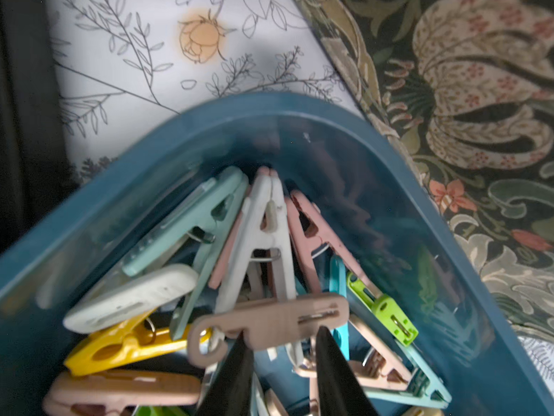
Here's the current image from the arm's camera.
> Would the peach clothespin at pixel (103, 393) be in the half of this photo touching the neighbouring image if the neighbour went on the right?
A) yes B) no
B
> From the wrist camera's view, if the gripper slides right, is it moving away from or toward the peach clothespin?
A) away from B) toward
A
